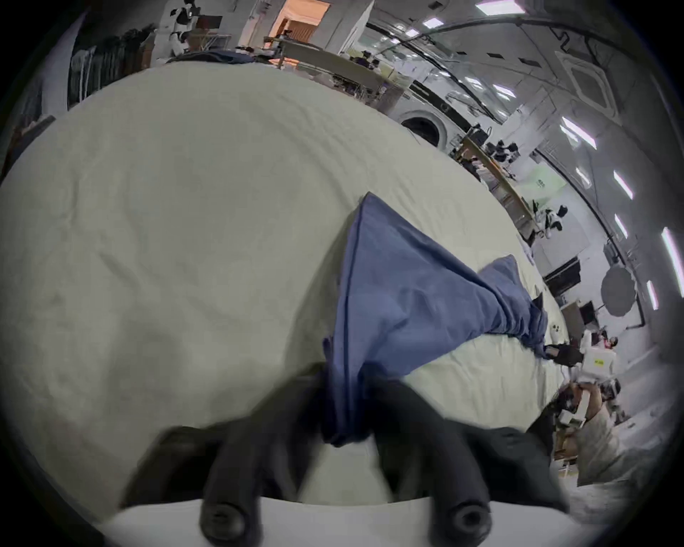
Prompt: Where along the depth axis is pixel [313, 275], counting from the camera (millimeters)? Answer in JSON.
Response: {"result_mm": 149}

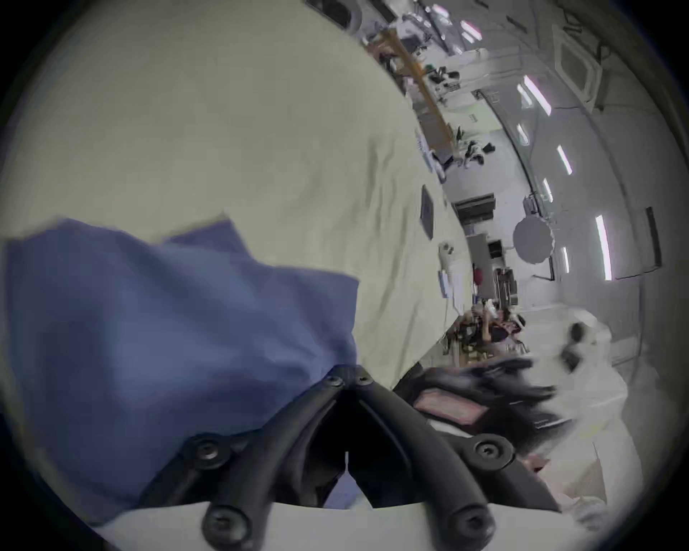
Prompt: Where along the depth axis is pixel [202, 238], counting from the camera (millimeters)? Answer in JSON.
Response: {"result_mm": 109}

